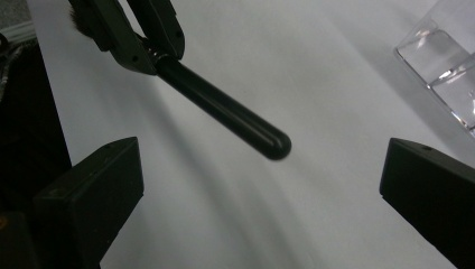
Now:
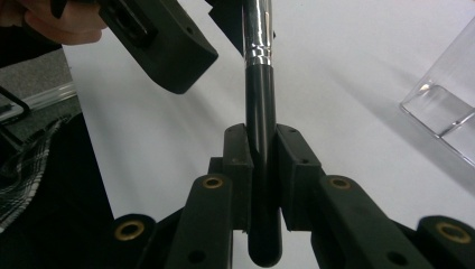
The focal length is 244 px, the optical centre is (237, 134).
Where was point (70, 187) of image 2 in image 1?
[32, 118]
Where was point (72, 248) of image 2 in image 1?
[34, 179]
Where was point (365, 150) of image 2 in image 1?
[347, 96]
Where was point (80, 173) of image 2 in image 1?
[43, 104]
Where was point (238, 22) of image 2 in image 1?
moved
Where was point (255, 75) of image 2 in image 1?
moved
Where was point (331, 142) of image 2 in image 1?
[311, 85]
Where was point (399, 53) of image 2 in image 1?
out of view
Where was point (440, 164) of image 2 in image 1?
[424, 116]
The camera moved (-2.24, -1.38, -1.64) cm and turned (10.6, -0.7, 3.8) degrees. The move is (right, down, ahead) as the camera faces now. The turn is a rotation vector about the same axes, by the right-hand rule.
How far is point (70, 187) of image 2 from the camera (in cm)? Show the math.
In image 1: (32, 118)
Lens distortion: small
Corrected for the turn = (32, 118) rotated by (-10.6, 0.7, -3.8) degrees = (36, 177)
Parallax in x = 36 - 70 = -34 px
Pixels from centre = 36 - 237 = -201 px
Depth = (focal length * move right - pixels from centre * move ahead) / parallax = (244 * (-2.24) - (-201) * (-1.64)) / (-34) = (-546.56 - 329.64) / (-34) = -876.2 / (-34) = 25.8 cm
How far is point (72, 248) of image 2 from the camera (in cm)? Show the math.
In image 1: (34, 179)
Lens distortion: small
Corrected for the turn = (34, 179) rotated by (-10.6, 0.7, -3.8) degrees = (32, 241)
Parallax in x = 32 - 72 = -40 px
Pixels from centre = 32 - 237 = -205 px
Depth = (focal length * move right - pixels from centre * move ahead) / parallax = (244 * (-2.24) - (-205) * (-1.64)) / (-40) = (-546.56 - 336.2) / (-40) = -882.76 / (-40) = 22.1 cm
